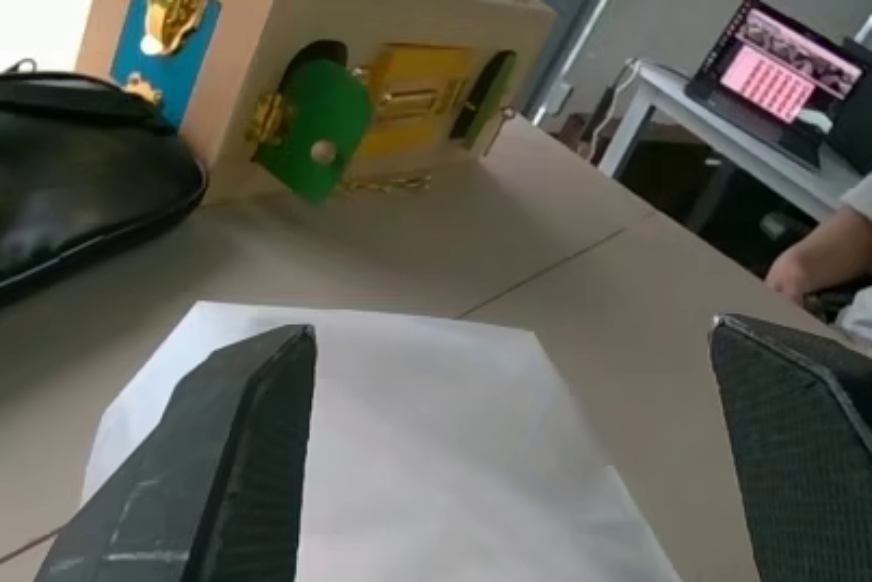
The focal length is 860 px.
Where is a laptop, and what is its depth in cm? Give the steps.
Location: (773, 76)
Opposite edges: (716, 44), (838, 115)
Span in pixels = √((838 − 716)² + (115 − 44)²) = 141 px
Actual span ≈ 26.8 cm
Depth = focal length × actual span ÷ span in pixels = 860 × 26.8 ÷ 141 = 163.5 cm
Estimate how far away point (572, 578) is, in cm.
32.4
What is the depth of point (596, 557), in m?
0.341
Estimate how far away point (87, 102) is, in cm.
40.1
